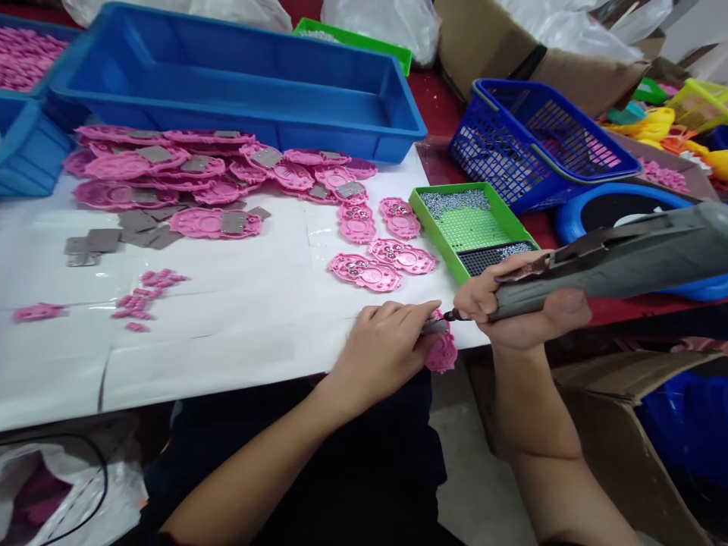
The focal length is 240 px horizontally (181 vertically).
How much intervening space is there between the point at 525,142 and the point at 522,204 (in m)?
0.114

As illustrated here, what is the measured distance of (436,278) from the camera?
0.328m

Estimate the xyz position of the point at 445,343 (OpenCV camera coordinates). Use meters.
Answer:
(0.101, 0.114, 0.287)

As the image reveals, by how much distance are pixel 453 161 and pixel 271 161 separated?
0.332 metres

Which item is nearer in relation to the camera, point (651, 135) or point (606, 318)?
point (606, 318)

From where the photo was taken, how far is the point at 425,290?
31.4 centimetres

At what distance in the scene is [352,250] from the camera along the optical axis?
0.326 m

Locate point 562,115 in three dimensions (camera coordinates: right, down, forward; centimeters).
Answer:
(33.7, -35.3, 37.8)

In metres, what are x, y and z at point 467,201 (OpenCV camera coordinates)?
(0.175, -0.158, 0.389)

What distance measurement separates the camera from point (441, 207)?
374mm

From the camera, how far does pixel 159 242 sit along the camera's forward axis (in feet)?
0.989

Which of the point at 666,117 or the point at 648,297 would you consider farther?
the point at 666,117

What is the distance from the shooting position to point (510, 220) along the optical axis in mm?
362

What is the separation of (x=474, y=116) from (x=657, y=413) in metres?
0.867

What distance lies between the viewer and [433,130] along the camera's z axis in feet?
1.608

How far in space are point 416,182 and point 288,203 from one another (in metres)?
0.224

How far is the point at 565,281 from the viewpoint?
4.96 inches

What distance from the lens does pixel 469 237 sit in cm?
35.8

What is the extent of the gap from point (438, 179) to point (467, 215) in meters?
0.113

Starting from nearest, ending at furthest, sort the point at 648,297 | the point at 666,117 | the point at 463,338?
the point at 463,338 → the point at 648,297 → the point at 666,117

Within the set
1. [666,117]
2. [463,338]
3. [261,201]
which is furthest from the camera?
[666,117]

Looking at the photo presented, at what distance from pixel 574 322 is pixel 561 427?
0.237 meters
